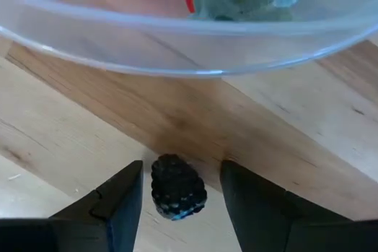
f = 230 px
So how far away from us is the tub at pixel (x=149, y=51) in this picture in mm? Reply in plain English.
Approximately 102 millimeters.
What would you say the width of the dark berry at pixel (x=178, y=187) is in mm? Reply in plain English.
21 millimeters wide.
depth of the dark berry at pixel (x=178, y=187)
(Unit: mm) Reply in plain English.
Maybe 91 millimeters.
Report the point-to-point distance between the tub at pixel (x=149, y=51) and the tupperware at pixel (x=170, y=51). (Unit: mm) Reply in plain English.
That's roughly 9 millimeters.
